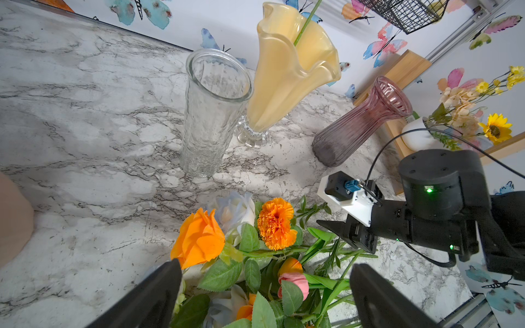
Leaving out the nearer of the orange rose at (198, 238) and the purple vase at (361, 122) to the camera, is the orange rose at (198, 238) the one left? no
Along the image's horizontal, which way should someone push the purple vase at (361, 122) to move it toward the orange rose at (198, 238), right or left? left
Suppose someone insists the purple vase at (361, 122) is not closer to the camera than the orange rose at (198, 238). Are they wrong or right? right
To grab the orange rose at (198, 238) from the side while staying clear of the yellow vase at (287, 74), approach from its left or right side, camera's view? left
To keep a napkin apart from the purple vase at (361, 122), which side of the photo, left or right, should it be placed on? left
